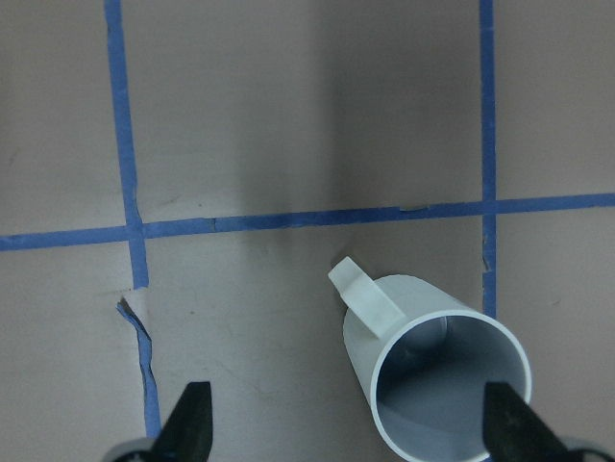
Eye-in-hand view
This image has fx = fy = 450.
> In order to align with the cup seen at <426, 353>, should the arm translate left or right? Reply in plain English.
The cup seen at <426, 353> is positioned to the gripper's right.
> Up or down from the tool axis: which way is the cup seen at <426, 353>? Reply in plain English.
To aim directly at the cup seen at <426, 353>, the end effector must shift, in its own frame, down.
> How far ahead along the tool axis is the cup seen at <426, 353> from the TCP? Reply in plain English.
Measured along the approach axis, the fingertips are short of the cup seen at <426, 353> by 152 millimeters.
